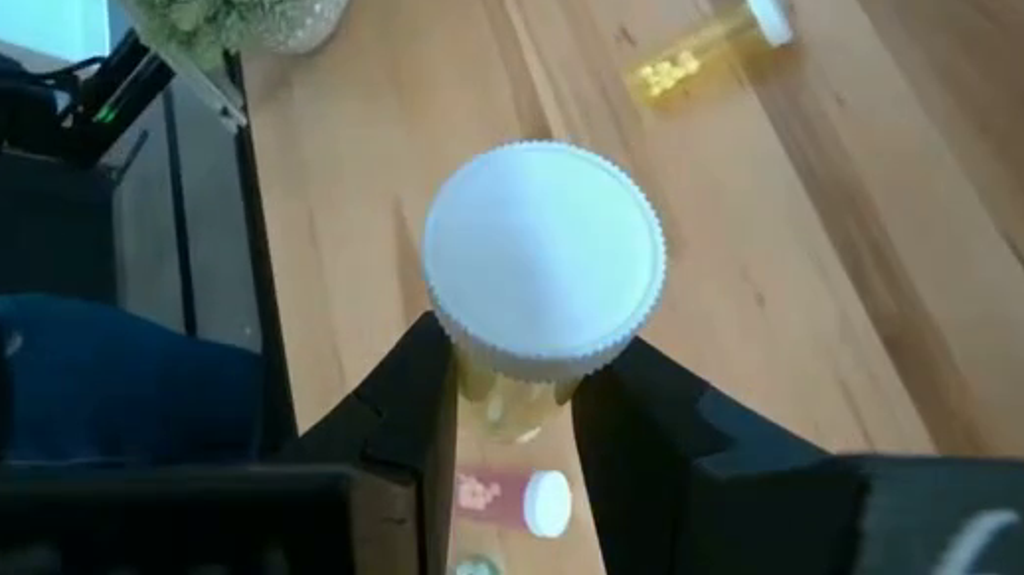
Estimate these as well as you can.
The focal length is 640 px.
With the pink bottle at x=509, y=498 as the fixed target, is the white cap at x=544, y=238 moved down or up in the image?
Down
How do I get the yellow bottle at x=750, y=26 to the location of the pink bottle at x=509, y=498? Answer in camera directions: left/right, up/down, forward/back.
9.1 centimeters to the left / 20.4 centimeters down / 4.5 centimeters forward
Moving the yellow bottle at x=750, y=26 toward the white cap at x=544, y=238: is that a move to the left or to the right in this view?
Left
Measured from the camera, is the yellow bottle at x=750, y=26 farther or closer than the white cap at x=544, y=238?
Farther
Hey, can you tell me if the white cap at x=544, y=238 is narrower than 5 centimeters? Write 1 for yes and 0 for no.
1
